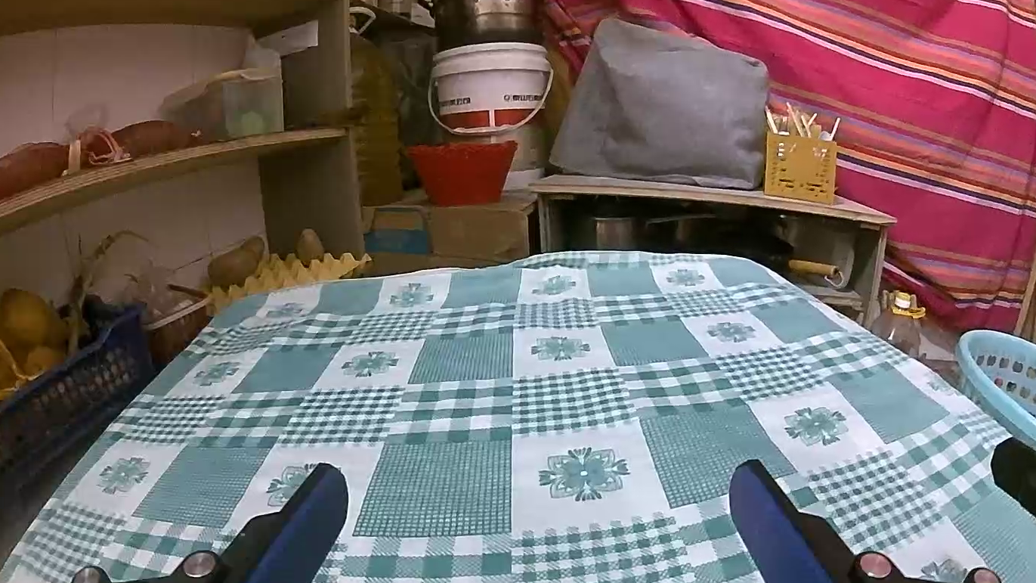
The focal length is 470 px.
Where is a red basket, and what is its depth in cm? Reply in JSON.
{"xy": [458, 171], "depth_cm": 87.5}
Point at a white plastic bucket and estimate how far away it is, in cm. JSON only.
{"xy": [487, 85], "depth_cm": 98.0}
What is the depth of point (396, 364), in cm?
37.3
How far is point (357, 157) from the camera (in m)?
0.903
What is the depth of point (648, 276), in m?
0.551
